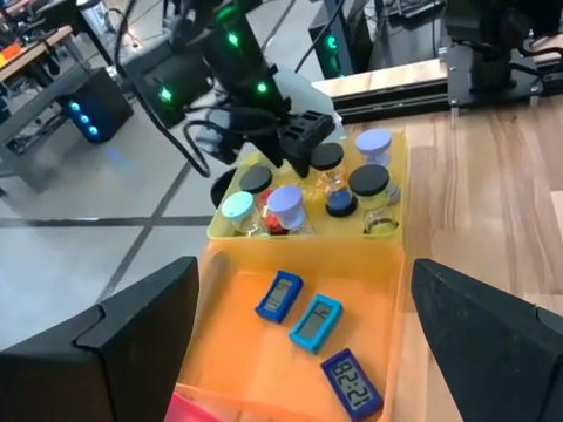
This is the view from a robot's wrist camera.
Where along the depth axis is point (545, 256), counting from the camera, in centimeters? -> 40.1
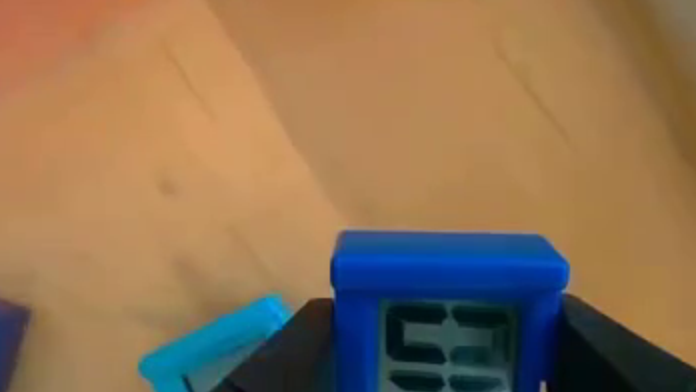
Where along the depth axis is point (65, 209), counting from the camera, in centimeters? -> 17.0
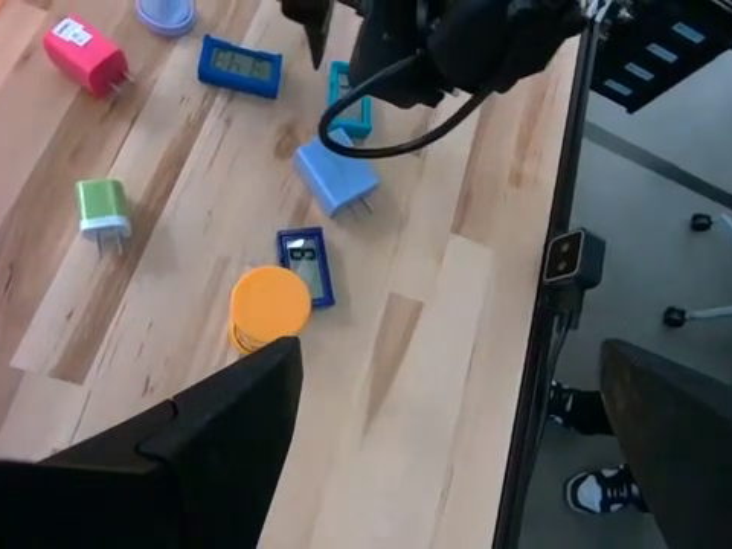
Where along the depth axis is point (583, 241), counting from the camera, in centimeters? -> 40.3
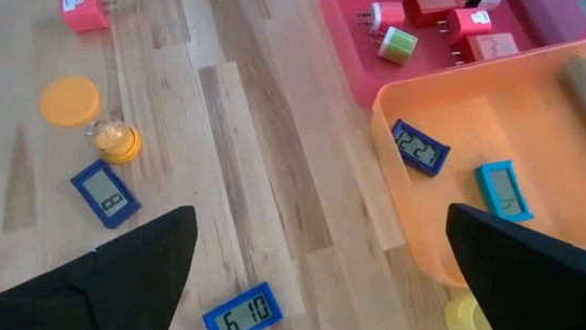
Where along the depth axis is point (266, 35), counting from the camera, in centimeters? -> 41.6
